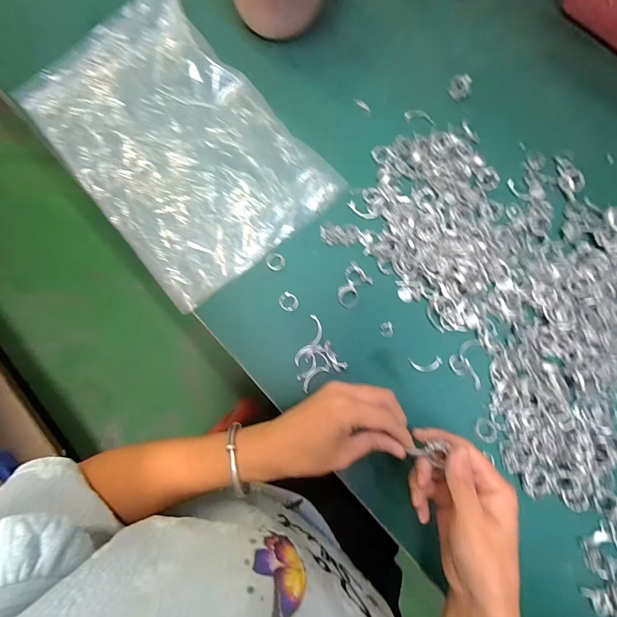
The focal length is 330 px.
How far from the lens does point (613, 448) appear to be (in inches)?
14.83

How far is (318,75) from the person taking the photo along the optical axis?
449mm

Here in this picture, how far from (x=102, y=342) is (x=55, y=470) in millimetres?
953

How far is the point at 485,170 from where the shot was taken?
42.3 cm

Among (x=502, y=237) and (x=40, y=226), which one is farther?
(x=40, y=226)

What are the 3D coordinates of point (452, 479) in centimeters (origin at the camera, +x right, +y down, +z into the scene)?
(10.7, 12.9, 25.5)

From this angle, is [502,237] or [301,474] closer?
[301,474]

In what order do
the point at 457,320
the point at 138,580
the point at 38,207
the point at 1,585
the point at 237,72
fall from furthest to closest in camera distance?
the point at 38,207, the point at 237,72, the point at 457,320, the point at 138,580, the point at 1,585

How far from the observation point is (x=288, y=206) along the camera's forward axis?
0.402 m

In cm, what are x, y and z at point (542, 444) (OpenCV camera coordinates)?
(24.5, 14.5, 36.4)

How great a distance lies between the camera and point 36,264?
42.41 inches

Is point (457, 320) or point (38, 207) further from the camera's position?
point (38, 207)

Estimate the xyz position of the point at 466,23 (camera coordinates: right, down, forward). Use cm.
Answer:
(21.8, -39.5, 47.8)

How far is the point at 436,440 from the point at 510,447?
6.01 inches

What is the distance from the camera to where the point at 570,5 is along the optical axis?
18.69 inches

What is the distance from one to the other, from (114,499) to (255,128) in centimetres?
42.9

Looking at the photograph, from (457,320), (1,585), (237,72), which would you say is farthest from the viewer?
(237,72)

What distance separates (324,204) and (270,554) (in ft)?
1.125

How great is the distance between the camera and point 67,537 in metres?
0.183

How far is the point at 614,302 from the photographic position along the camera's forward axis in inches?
15.93

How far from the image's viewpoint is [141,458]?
0.938 feet

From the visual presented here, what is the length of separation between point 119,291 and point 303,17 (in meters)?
0.986

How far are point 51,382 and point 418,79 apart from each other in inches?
48.53
